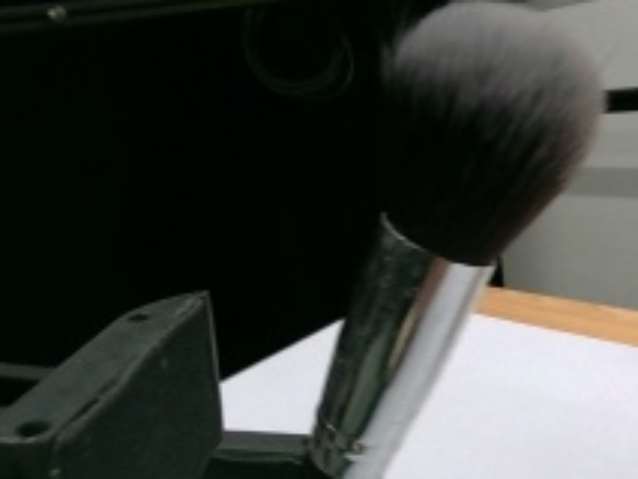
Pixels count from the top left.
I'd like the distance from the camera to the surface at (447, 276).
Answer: Roughly 4.3 inches.
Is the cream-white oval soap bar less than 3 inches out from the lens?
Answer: I don't see the cream-white oval soap bar anywhere in the frame.
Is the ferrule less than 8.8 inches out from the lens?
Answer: Yes.
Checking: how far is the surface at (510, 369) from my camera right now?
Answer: Roughly 18.6 inches.
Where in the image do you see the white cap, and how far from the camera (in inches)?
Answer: I can't spot any white cap.
